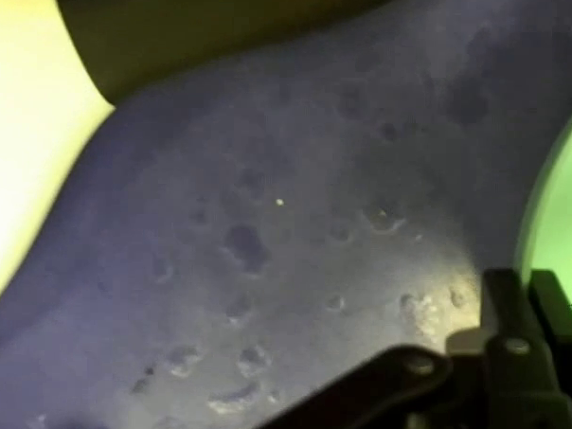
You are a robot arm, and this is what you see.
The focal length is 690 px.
**Work out how far the spot at pixel <266, 344> is from the camera's viewpoint. Tell me briefly.**
24.4 cm from the camera.

**The spot at pixel <108, 101> or the spot at pixel <57, 392>, farther from camera? Tell me briefly.**
The spot at pixel <57, 392>, I'd say.

**What's the range from the camera to the spot at pixel <360, 169>? Tell me briefly.**
22.8 cm from the camera.

